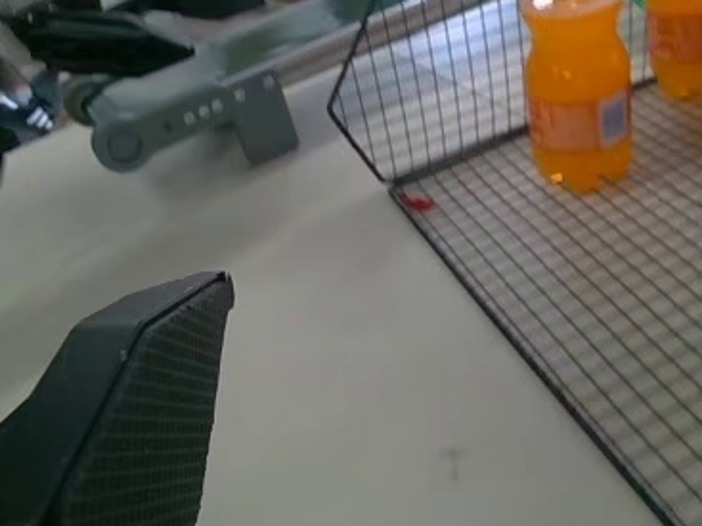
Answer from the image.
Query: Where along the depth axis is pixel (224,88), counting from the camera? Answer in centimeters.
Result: 54.7 centimeters
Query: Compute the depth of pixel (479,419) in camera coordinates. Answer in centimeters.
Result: 34.5 centimeters
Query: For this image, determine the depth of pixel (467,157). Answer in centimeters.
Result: 52.3 centimeters
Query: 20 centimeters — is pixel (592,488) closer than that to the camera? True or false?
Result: False
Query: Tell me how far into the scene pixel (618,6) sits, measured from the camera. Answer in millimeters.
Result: 390 millimeters
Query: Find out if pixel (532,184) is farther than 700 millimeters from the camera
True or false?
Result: False
